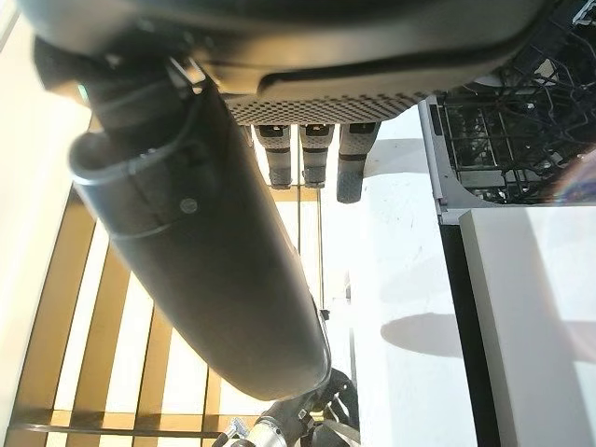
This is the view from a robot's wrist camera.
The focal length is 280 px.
Find the depth of point [515, 314]. Report lengths in inches. 7.2 in
what depth is point [505, 55] at
Report lengths in inches. 2.0 in
Compared with point [514, 263], is point [531, 381] farther from the camera? (Y/N) N
which of point [195, 290] and point [392, 336] does the camera see from farther away point [392, 336]
How much distance lies between point [531, 381] and point [392, 336], point to point in inches? 3.8 in
Can you tell how far point [214, 241] is from the camera in inches? 2.3 in
